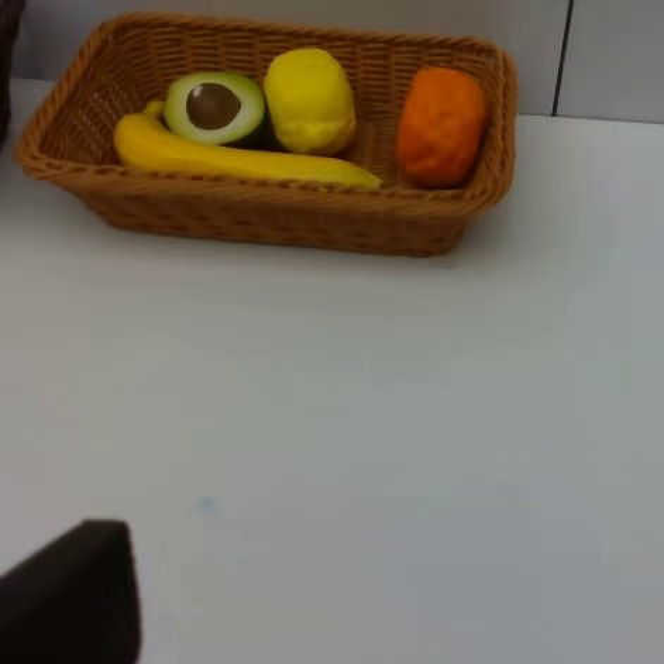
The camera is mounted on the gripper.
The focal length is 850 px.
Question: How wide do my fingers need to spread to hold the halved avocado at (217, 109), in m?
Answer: 0.069 meters.

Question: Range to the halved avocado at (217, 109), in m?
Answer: 0.559 meters.

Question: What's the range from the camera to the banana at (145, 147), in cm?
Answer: 54.2 centimeters.

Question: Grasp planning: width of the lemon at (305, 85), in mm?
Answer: 55 millimeters.

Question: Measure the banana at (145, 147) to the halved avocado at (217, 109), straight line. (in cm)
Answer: 5.3 centimeters.

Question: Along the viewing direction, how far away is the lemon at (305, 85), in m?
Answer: 0.552 meters.

